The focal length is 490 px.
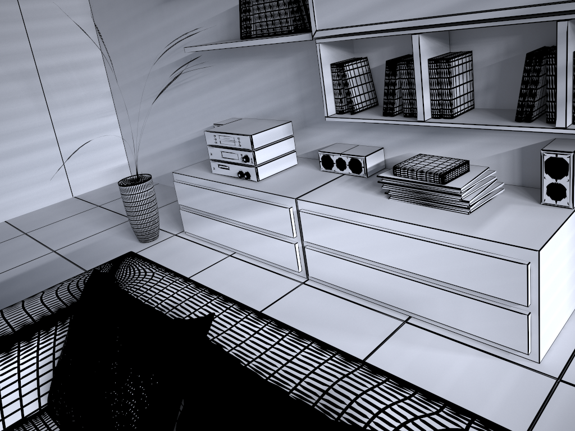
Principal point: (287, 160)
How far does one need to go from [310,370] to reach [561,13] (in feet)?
4.64

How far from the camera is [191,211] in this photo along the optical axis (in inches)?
126

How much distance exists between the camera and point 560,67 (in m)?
1.69

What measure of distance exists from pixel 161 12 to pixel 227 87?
0.87 m

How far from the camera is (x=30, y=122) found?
4.28 m

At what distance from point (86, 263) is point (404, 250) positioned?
2.11m

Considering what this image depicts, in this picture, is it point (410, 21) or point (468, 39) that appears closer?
point (410, 21)

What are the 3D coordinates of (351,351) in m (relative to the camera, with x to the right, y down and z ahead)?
(0.26, 0.77, 1.98)

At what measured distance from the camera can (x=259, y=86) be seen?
323cm

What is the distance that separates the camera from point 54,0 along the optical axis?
4.32 metres

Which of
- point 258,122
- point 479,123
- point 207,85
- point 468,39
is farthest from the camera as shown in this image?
point 207,85

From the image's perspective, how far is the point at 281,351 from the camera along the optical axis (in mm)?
1192

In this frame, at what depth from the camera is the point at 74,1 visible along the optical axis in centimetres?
444

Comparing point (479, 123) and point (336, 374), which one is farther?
point (479, 123)

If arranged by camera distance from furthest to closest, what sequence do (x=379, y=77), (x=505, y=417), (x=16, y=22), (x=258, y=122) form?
(x=16, y=22), (x=258, y=122), (x=379, y=77), (x=505, y=417)

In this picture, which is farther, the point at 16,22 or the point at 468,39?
the point at 16,22

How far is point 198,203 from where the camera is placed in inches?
121

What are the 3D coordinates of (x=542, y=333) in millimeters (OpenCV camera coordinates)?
(904, 615, 1757)

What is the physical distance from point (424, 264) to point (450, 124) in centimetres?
58

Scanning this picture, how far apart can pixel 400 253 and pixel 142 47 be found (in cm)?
297

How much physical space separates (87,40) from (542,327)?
14.0 feet

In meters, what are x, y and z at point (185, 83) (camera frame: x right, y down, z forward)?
(-0.79, -0.60, 3.83)

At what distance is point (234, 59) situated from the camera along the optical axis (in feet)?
10.9
